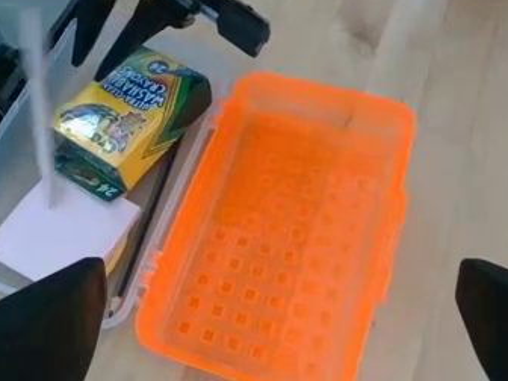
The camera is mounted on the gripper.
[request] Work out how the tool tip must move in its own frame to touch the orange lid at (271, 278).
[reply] right: 1.4 cm; down: 11.0 cm; forward: 20.3 cm
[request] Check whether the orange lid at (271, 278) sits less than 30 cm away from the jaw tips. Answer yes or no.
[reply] yes
